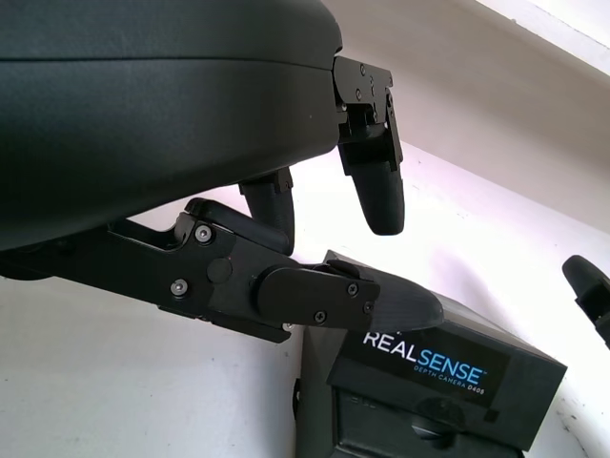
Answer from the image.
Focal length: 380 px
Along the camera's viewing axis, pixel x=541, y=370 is 166 millimeters out.
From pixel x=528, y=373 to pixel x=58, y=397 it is 193 millimeters.
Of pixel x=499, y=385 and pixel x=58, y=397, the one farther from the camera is pixel x=499, y=385.
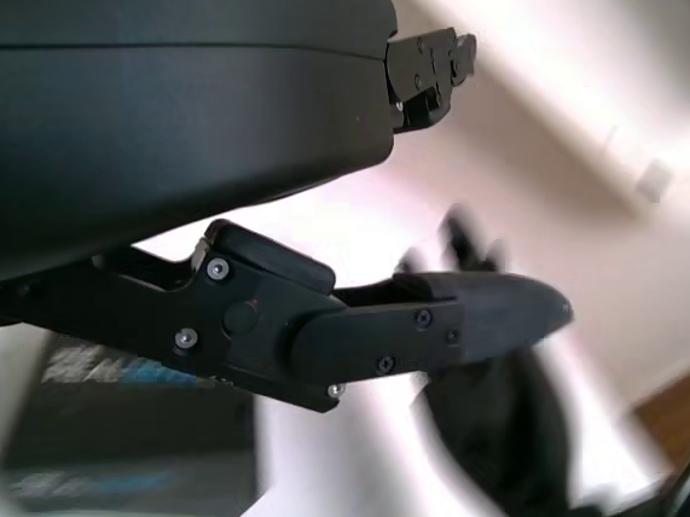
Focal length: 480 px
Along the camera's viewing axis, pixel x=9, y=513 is 187 millimeters out.
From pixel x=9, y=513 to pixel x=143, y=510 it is 50 millimeters.
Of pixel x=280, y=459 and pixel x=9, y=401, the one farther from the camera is pixel x=280, y=459.
